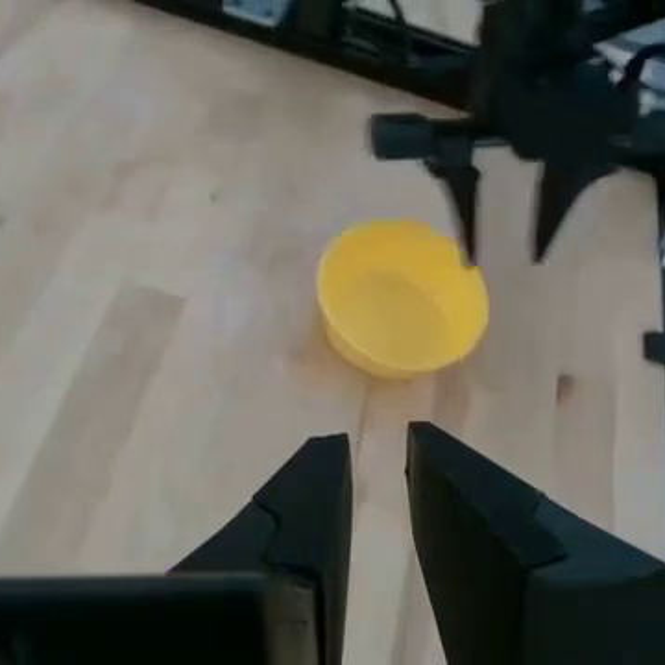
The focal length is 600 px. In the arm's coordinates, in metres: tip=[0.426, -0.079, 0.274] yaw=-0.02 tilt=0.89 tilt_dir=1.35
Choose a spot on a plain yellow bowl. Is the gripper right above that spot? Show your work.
Plain yellow bowl: at (399, 289)
Going straight down, the gripper lands at: (227, 603)
Error right in the image ≈ 0.113 m
Error up in the image ≈ 0.219 m
Image right, in the arm's axes = (cos(yaw), sin(yaw)) = (cos(-0.02), sin(-0.02)) = (1.000, -0.020)
Image up, in the arm's axes = (-sin(yaw), cos(yaw)) = (0.020, 1.000)
Move = error right · image right + error up · image up = 0.113 · (1.000, -0.020) + 0.219 · (0.020, 1.000) = (0.117, 0.217) m
Goal = tip + move = (0.426, -0.079) + (0.117, 0.217) = (0.543, 0.138) m
Distance to move = √(0.117² + 0.217²) = 0.247 m
Lined up (within 0.02 m)? 0.247 ≥ 0.02, so no
